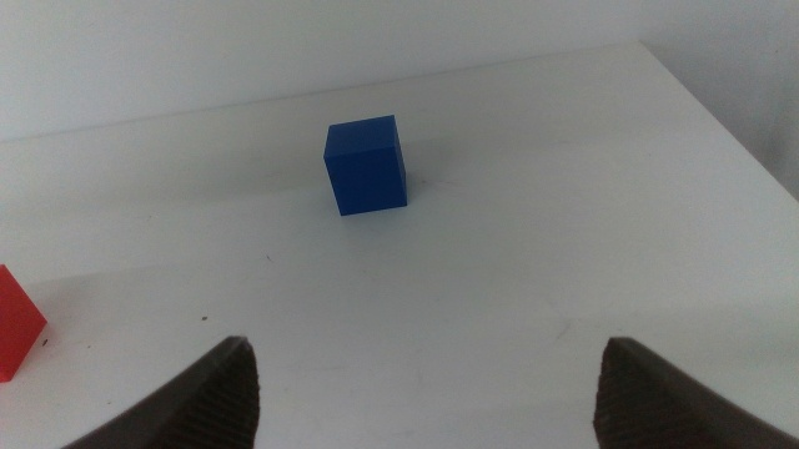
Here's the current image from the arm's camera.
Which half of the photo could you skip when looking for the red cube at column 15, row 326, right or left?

right

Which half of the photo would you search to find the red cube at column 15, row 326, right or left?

left

